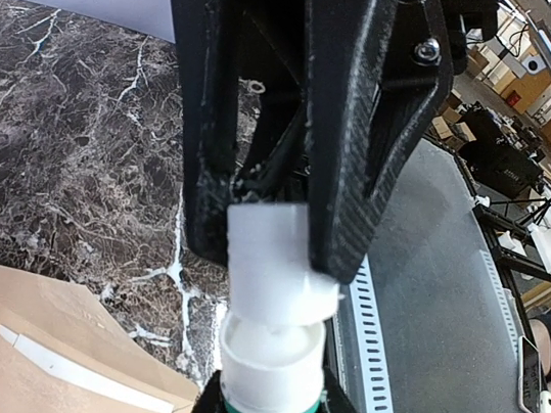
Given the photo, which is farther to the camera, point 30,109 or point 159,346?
point 30,109

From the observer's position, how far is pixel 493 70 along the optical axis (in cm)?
412.9

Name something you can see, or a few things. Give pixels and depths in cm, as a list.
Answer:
- glue stick (271, 400): 6.2 cm

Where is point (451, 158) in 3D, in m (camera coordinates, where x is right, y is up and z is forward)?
(0.457, 0.120, 0.829)

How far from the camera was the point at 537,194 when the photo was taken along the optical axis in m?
3.335

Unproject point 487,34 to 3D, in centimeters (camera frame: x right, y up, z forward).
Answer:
(7.1, 5.7, 9.3)

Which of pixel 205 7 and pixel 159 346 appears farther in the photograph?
pixel 159 346

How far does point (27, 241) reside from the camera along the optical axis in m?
0.249

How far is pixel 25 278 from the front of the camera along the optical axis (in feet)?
0.682

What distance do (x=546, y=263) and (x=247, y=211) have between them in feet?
3.190

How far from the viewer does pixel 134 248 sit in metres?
0.301

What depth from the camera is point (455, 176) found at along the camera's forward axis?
770 mm

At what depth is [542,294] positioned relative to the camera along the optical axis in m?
1.504

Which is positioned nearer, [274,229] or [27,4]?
[274,229]

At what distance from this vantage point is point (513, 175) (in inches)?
121.70

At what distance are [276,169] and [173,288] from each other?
24.0 centimetres

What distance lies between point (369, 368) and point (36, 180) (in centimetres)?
39.0

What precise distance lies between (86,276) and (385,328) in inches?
12.76
